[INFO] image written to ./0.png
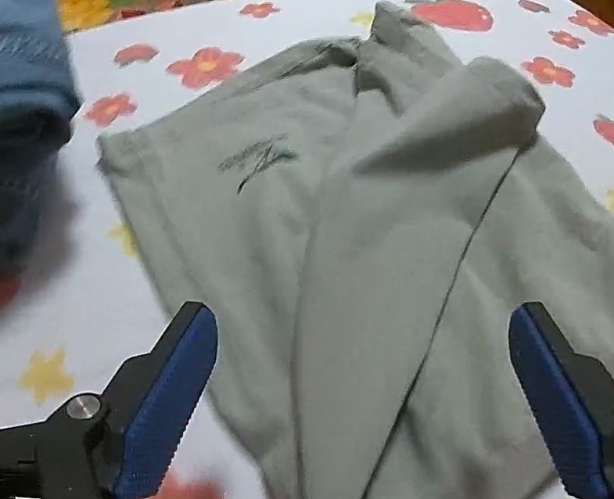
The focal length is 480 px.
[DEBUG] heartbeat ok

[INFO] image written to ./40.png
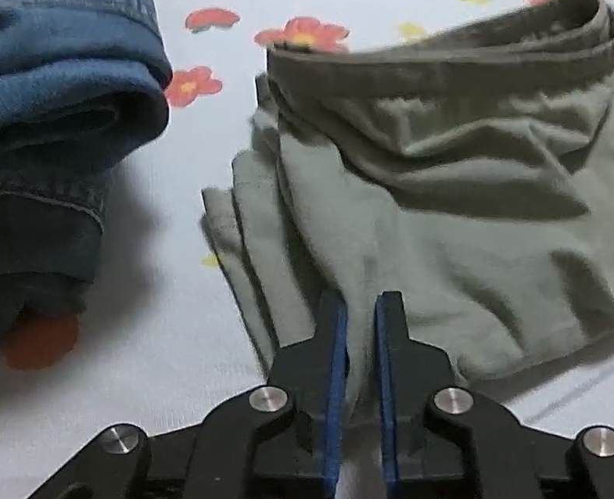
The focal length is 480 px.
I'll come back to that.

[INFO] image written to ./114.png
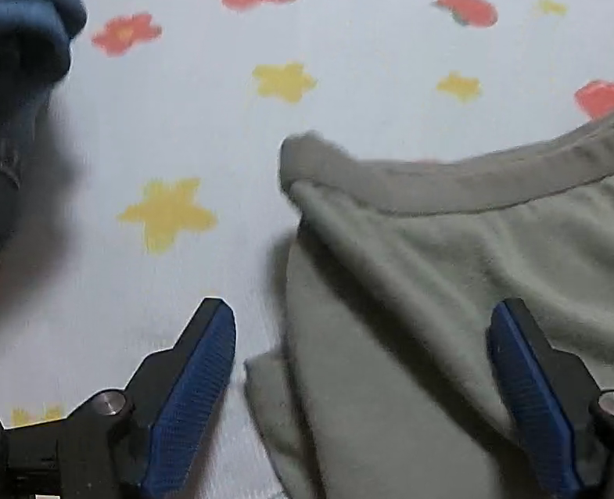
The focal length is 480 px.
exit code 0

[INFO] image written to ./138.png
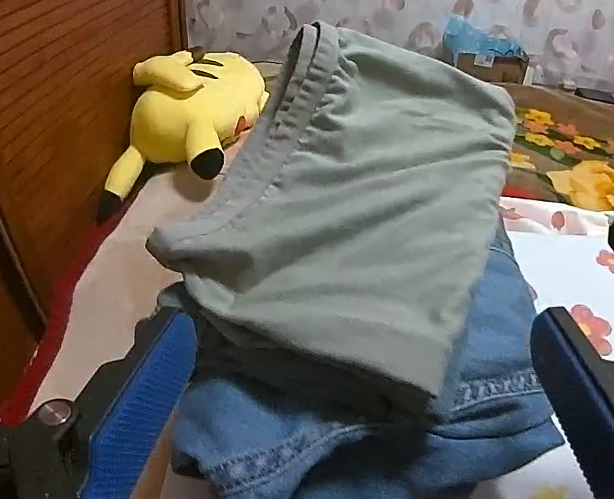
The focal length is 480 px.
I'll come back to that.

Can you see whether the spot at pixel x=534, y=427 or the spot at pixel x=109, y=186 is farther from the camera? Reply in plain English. That would be the spot at pixel x=109, y=186.
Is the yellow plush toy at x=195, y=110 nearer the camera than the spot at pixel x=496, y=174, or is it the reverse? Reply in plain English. The spot at pixel x=496, y=174, by the look of it.
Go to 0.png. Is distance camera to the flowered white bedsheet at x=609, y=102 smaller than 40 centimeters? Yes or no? yes
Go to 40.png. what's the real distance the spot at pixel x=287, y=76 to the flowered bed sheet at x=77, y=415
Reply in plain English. 12.6 centimeters or so.
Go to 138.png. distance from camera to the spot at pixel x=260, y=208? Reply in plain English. 20.1 centimeters from the camera.
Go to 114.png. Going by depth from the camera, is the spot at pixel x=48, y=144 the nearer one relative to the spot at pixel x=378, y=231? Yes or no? no
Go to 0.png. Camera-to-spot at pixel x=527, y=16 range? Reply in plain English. 36.6 centimeters or so.
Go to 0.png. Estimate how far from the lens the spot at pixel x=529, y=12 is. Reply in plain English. About 37.1 centimeters from the camera.
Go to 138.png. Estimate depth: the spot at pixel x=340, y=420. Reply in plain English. Roughly 15.5 centimeters.
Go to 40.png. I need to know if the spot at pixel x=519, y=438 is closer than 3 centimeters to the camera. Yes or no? no
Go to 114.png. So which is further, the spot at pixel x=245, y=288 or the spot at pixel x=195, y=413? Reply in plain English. The spot at pixel x=245, y=288.
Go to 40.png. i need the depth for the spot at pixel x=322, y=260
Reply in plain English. Roughly 13.2 centimeters from the viewpoint.
